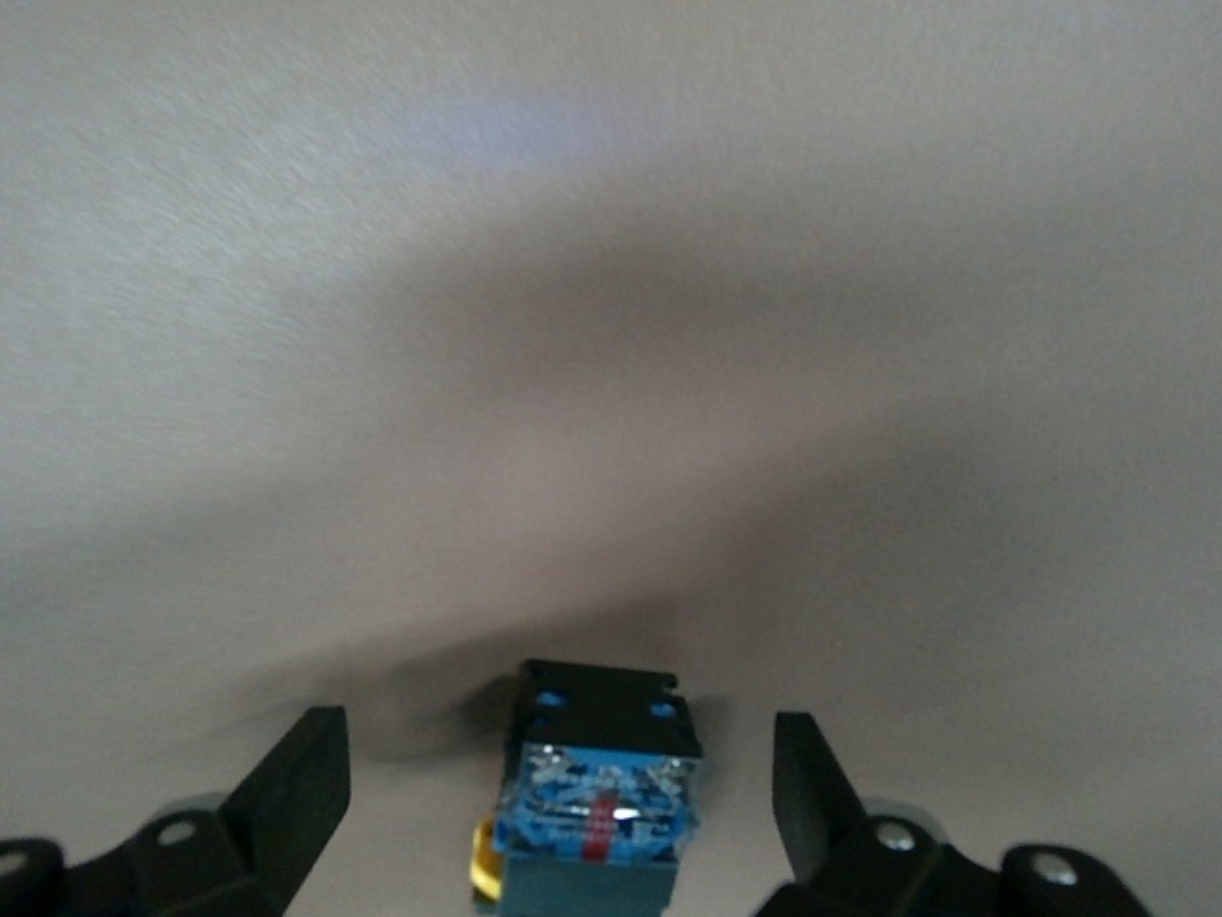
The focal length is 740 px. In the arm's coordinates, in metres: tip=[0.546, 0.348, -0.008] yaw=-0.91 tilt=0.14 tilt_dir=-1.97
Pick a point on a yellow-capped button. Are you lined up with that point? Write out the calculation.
Yellow-capped button: pixel (592, 793)
Spot straight below the gripper: (567, 730)
Offset right in the image ≈ 0.005 m
Offset up in the image ≈ 0.008 m (as if seen from straight overhead; perspective puts the point's pixel below the landing spot)
Image right, in the arm's axes = (cos(yaw), sin(yaw)) = (cos(-0.91), sin(-0.91)) = (0.614, -0.790)
Image up, in the arm's axes = (-sin(yaw), cos(yaw)) = (0.790, 0.614)
Move = offset right × image right + offset up × image up = 0.005 × (0.614, -0.790) + 0.008 × (0.790, 0.614) = (0.009, 0.001) m
Goal = tip + move = (0.546, 0.348) + (0.009, 0.001) = (0.555, 0.349) m
Distance to move = √(0.009² + 0.001²) = 0.009 m
Lined up (within 0.02 m)? 0.009 < 0.02, so yes
